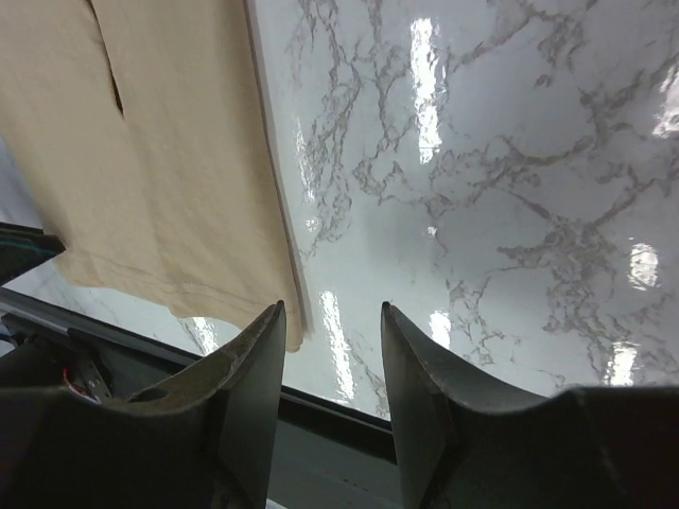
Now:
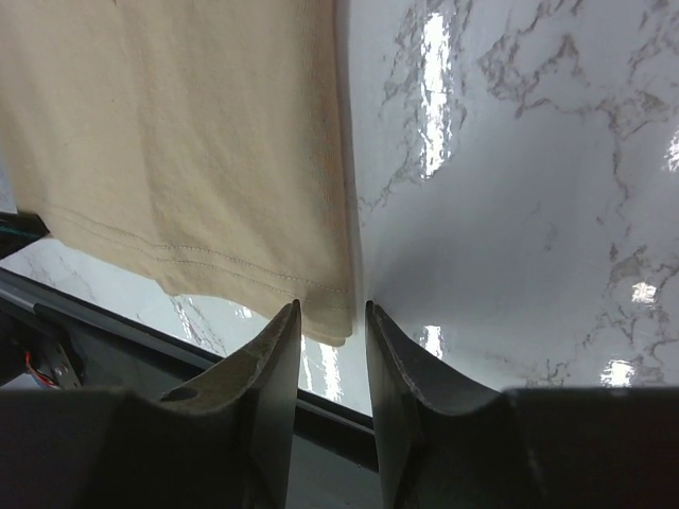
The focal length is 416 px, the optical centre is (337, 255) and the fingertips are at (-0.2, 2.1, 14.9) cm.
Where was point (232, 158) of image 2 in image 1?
[212, 222]
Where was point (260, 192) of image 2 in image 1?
[233, 245]
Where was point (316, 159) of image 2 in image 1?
[266, 225]
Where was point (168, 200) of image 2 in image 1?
[170, 250]
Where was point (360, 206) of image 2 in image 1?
[300, 255]
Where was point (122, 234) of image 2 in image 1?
[140, 273]
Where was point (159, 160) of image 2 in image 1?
[162, 223]
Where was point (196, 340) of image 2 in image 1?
[201, 352]
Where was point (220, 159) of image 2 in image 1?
[204, 223]
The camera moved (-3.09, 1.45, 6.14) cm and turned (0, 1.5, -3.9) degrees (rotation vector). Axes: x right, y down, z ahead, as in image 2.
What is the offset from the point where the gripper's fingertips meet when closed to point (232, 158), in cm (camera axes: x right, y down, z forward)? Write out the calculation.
In image 1: (212, 222)
Lens distortion: small
Corrected for the turn = (212, 222) rotated by (0, -1.5, 3.9) degrees = (203, 213)
Shift in y = 213 - 158 = 55 px
Pixels from centre = 213 - 255 = -42 px
Depth = (focal length · move down - pixels from centre · move ahead) / shift = (416 · 1.45 - (-42) · 6.14) / 55 = (603.2 - (-257.88)) / 55 = 861.08 / 55 = 15.7 cm
Right of the camera = (x - centre x) · depth / focal length = (232 - 337) · 15.7 / 416 = -4.0 cm
Down from the camera = (y - centre y) · depth / focal length = (158 - 255) · 15.7 / 416 = -3.7 cm
From the fingertips = (right, down, depth) - fingertips = (-4.0, -3.7, 15.7) - (-0.2, 2.1, 14.9) = (-3.8, -5.8, 0.8) cm
If I closed now, would that point be between the fingertips? no
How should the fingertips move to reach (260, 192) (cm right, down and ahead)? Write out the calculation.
In image 1: (233, 245)
Lens distortion: small
Corrected for the turn = (233, 245) rotated by (0, -1.5, 3.9) degrees = (222, 237)
Shift in y = 237 - 192 = 45 px
Pixels from centre = 237 - 255 = -18 px
Depth = (focal length · move down - pixels from centre · move ahead) / shift = (416 · 1.45 - (-18) · 6.14) / 45 = (603.2 - (-110.52)) / 45 = 713.72 / 45 = 15.9 cm
Right of the camera = (x - centre x) · depth / focal length = (260 - 337) · 15.9 / 416 = -2.9 cm
Down from the camera = (y - centre y) · depth / focal length = (192 - 255) · 15.9 / 416 = -2.4 cm
From the fingertips = (right, down, depth) - fingertips = (-2.9, -2.4, 15.9) - (-0.2, 2.1, 14.9) = (-2.7, -4.5, 1.0) cm
If I closed now, would that point be between the fingertips? no
